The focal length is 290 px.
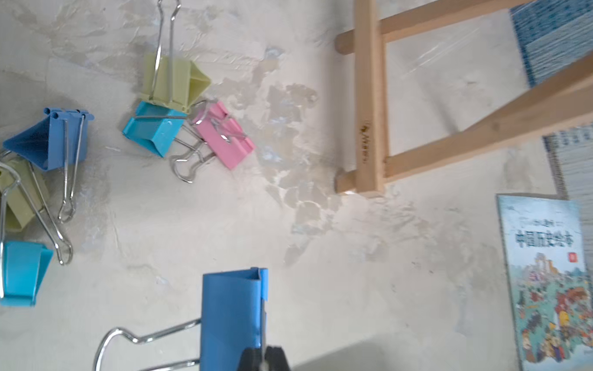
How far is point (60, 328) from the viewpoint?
165 mm

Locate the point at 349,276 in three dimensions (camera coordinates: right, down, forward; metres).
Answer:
(0.050, 0.084, 0.289)

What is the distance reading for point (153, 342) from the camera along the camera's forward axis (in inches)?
7.51

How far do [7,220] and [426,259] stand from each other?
37.1cm

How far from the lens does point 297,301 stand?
255 millimetres

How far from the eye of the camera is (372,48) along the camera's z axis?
11.28 inches

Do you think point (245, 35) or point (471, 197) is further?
point (471, 197)

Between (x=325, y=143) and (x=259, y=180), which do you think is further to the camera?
(x=325, y=143)

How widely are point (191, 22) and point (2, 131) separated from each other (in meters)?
0.160

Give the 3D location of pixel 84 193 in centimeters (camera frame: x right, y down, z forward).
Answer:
(-14.5, 0.5, 18.4)

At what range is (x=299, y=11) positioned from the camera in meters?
0.316

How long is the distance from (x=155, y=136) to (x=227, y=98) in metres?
0.078

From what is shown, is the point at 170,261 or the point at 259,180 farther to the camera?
the point at 259,180

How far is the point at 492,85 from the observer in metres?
0.501

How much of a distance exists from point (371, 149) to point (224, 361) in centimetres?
21.0

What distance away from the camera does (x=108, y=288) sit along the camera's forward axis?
0.598 feet

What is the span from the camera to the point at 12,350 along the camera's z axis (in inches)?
5.96
